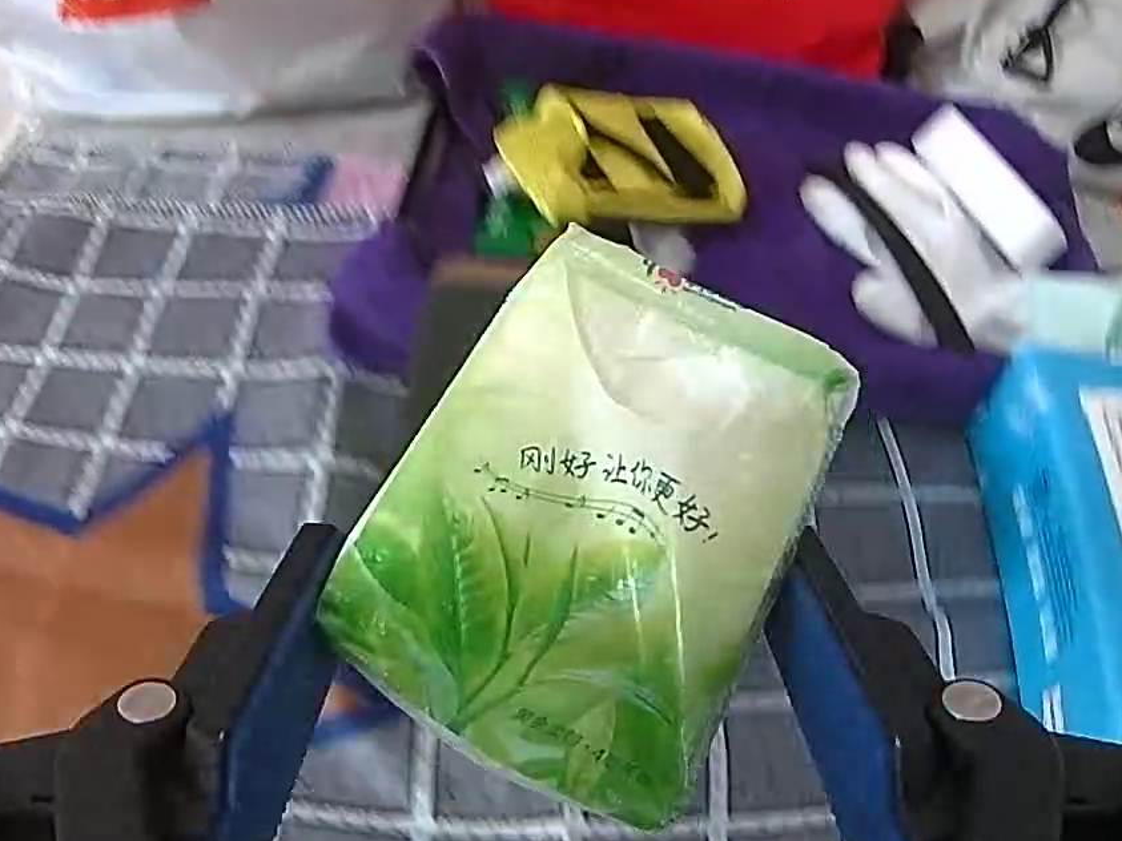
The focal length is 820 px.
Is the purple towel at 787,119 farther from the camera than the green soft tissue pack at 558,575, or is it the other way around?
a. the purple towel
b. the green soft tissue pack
a. the purple towel
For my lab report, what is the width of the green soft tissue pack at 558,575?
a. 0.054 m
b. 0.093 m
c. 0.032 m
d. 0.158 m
a. 0.054 m
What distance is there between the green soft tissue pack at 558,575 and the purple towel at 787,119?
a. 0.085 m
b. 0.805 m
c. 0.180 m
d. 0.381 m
d. 0.381 m
